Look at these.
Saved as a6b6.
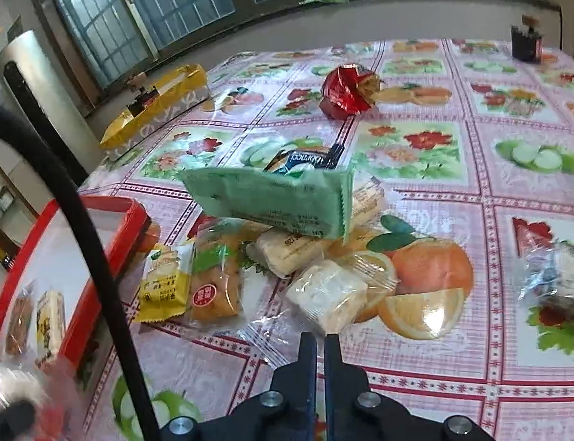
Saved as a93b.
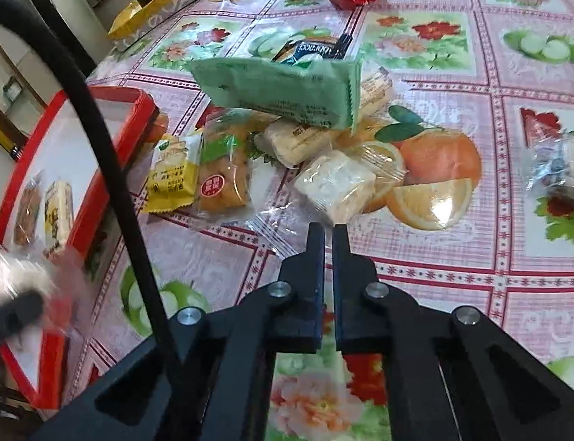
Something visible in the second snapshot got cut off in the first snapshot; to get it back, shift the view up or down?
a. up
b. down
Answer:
b. down
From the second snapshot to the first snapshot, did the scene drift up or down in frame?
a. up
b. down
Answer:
b. down
